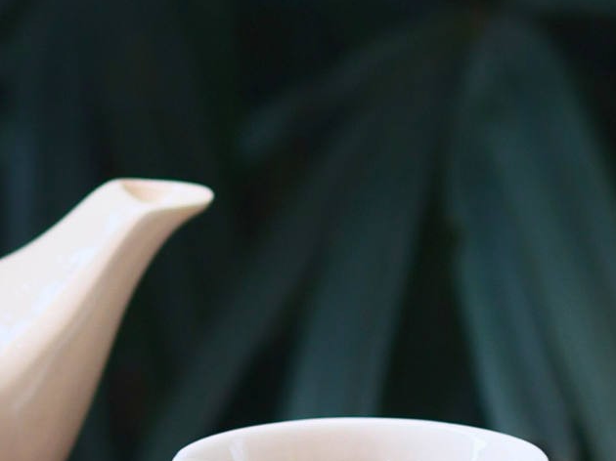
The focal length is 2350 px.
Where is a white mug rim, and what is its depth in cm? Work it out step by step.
Location: (420, 425)
Edge pixels: (174, 457), (547, 460)
Size in pixels = sqrt((547 - 174)^2 + (460 - 457)^2) = 373 px
Actual size ≈ 8.5 cm
Distance from the camera = focal length * actual size / size in pixels = 2350 * 8.5 / 373 = 53.6 cm
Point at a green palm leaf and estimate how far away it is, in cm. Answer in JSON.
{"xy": [612, 341], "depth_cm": 72.1}
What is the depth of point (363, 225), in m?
0.781
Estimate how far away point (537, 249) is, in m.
0.744
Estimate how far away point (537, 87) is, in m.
0.796
